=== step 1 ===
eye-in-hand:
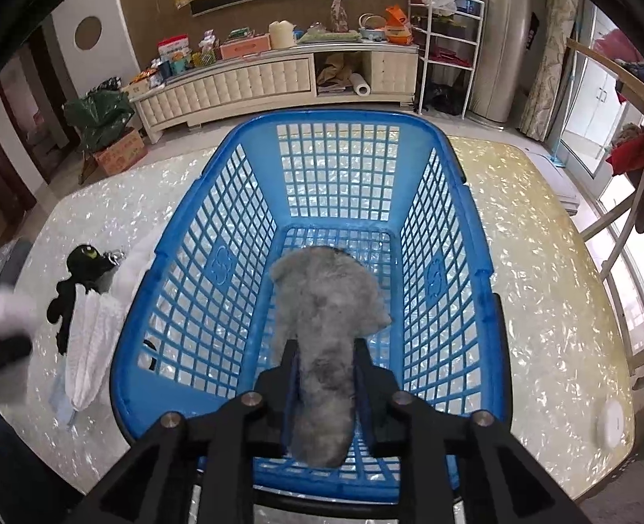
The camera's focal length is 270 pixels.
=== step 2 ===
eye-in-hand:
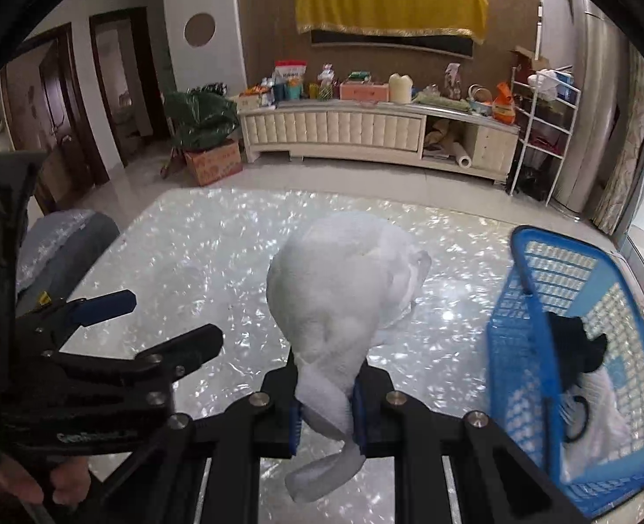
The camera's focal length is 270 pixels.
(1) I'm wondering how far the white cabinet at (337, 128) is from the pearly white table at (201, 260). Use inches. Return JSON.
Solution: {"estimate_in": 51.8}
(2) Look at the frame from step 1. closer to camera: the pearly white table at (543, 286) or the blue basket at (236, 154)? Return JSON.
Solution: {"estimate": "blue basket"}
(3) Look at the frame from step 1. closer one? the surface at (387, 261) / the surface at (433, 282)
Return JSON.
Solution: {"estimate": "surface at (433, 282)"}
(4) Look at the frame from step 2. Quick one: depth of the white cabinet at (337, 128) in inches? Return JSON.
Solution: {"estimate_in": 56.3}
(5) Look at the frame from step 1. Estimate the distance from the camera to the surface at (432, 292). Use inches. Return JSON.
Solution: {"estimate_in": 6.9}
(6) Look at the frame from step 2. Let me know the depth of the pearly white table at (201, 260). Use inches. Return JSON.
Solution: {"estimate_in": 15.7}
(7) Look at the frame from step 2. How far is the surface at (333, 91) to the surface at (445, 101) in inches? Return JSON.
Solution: {"estimate_in": 24.4}
